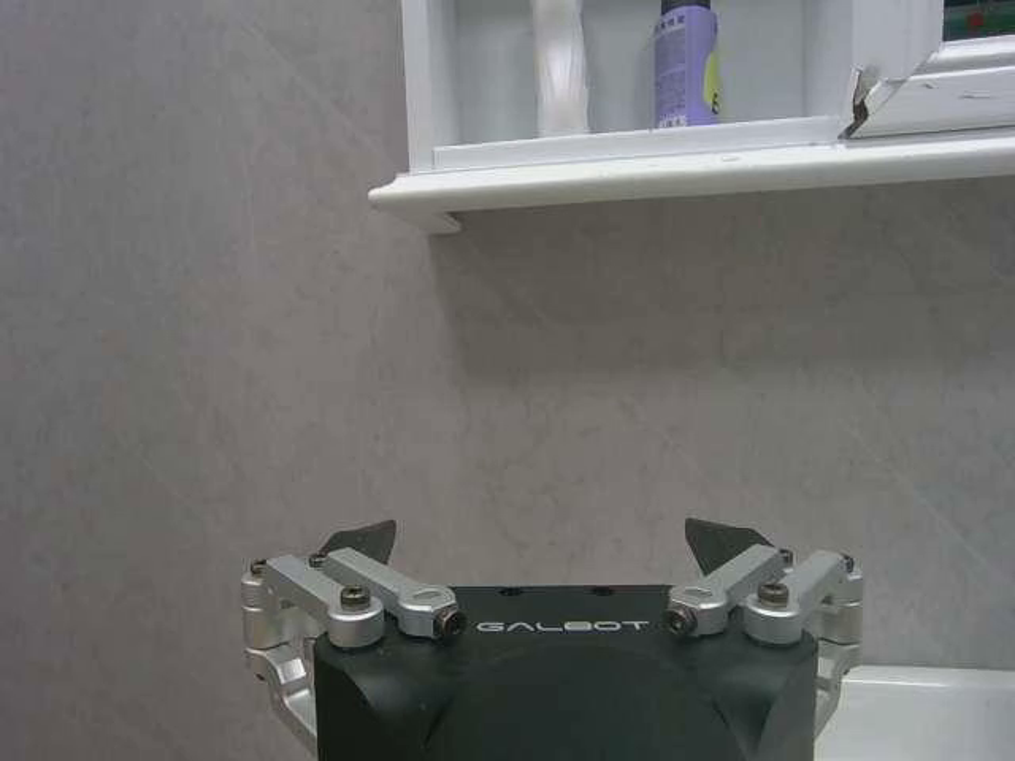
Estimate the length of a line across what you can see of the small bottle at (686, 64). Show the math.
True size ≈ 4.2 cm
Edges: (655, 64), (717, 64)
Apparent size = 717 − 655 = 62 px
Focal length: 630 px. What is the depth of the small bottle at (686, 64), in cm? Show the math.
Depth = focal length × true size / apparent size = 630 × 4.2 / 62 = 42.7 cm
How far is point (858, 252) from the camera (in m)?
0.473
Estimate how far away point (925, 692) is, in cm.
47.9
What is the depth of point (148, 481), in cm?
59.8
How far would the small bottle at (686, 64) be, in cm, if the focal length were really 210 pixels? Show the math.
Depth = focal length × true size / apparent size = 210 × 4.2 / 62 = 14.2 cm
